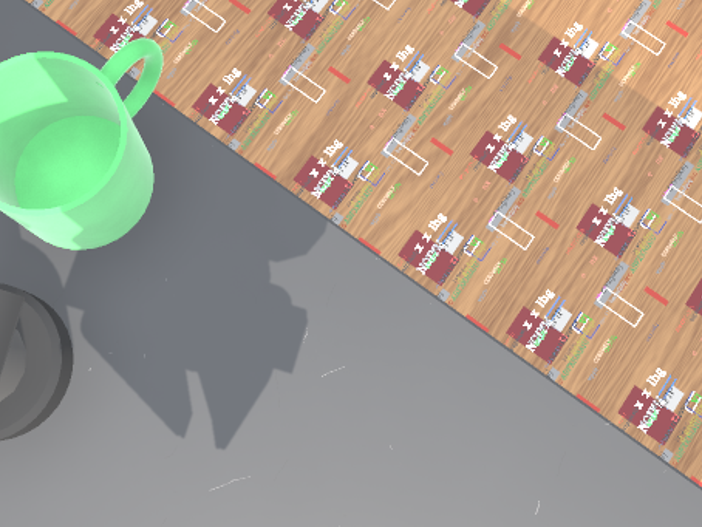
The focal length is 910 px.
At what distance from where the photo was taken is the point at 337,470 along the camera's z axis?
0.499m

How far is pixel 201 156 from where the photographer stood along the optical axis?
20.43 inches

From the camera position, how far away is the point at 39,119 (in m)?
0.496

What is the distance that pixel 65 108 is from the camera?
498 millimetres

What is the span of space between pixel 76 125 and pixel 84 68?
9.1 centimetres

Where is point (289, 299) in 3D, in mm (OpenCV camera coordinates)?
(-34, 20, 511)

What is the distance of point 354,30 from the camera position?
1247 millimetres

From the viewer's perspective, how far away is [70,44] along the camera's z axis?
52.3 cm

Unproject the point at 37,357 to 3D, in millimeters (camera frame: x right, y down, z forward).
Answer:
(-159, 48, 461)

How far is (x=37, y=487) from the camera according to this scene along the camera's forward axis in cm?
48.6

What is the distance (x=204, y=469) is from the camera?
0.494 metres

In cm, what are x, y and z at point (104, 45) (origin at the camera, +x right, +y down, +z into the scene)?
(-33.8, -29.9, 121.6)

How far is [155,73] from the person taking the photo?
0.483 metres
